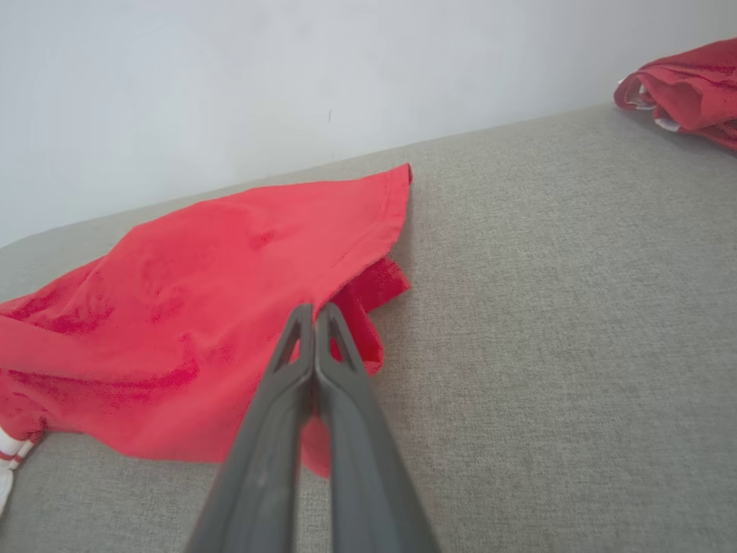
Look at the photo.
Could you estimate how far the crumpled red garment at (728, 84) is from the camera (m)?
0.259
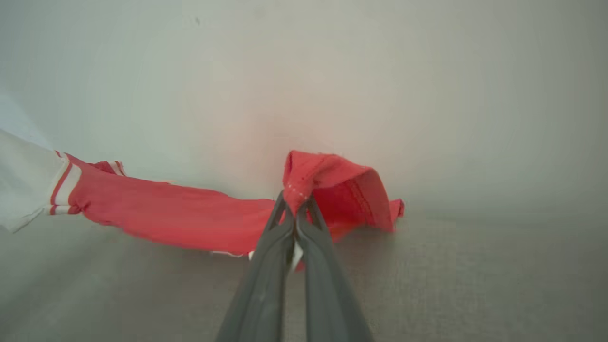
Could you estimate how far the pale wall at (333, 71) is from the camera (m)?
0.331
